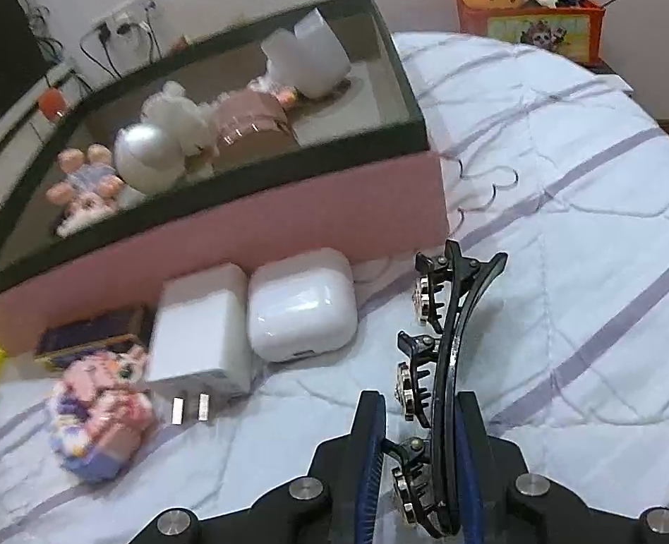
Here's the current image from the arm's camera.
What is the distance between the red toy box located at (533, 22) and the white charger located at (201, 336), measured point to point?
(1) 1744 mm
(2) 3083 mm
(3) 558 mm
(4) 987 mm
4
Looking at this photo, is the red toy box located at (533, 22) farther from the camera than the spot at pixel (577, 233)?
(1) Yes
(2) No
1
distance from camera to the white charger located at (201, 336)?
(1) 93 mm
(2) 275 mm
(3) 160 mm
3
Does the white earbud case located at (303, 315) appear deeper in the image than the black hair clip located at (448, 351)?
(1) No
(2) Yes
2
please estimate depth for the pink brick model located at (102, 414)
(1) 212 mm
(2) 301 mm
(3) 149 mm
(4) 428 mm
3
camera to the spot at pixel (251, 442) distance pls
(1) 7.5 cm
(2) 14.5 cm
2
